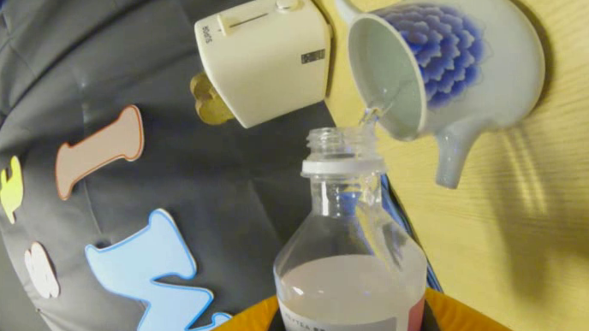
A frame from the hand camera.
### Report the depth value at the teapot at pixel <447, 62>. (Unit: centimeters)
7.3

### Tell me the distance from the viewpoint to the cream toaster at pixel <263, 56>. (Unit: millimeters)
285

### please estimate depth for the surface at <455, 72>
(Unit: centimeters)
7.5

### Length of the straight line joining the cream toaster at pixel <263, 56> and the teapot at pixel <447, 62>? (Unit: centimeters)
24.9

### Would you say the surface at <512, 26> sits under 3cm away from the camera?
No

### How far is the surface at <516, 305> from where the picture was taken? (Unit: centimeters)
14.4

